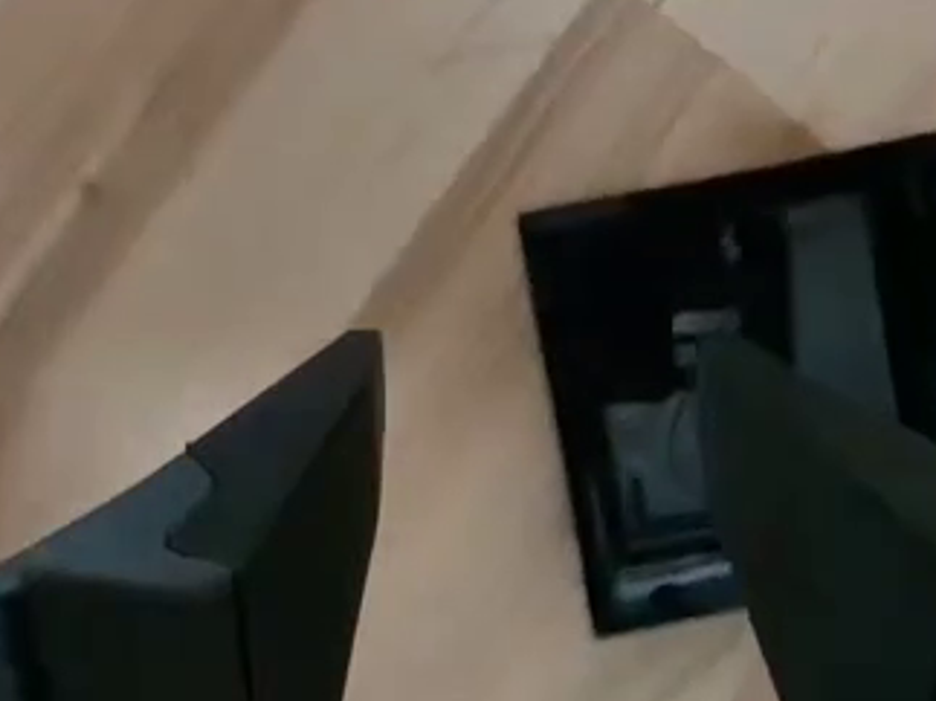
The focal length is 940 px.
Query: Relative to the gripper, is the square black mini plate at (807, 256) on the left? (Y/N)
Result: N
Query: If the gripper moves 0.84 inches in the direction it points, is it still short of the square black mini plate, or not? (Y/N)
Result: Y
